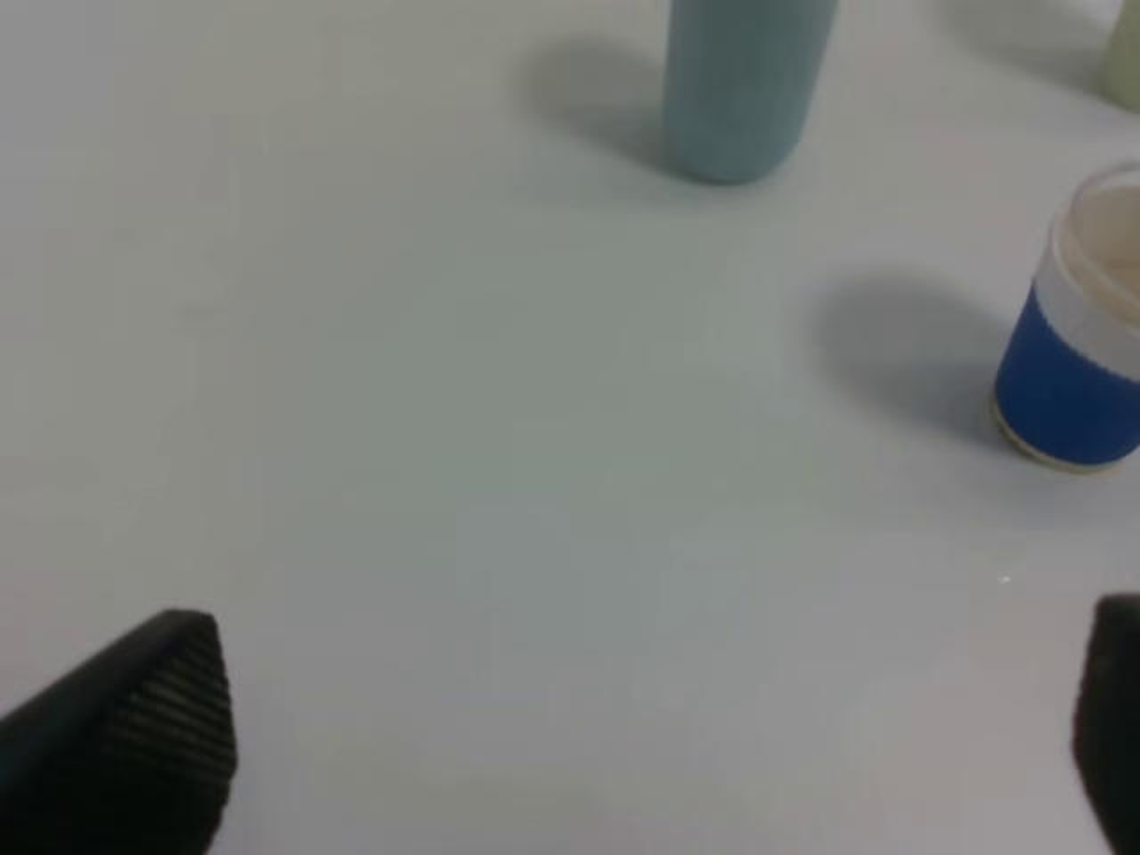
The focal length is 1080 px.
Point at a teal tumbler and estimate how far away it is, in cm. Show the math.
Pixel: (745, 57)
Edge pixels: (667, 91), (813, 91)
Size in pixels = 813 − 667 = 146 px
Physical size ≈ 5.7 cm
Distance from the camera = focal length × physical size / size in pixels = 1080 × 5.7 / 146 = 42.2 cm
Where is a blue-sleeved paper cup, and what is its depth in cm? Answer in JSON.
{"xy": [1066, 399], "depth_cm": 34.0}
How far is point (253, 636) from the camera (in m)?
0.324
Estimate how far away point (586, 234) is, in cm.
44.0
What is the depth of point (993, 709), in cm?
32.1
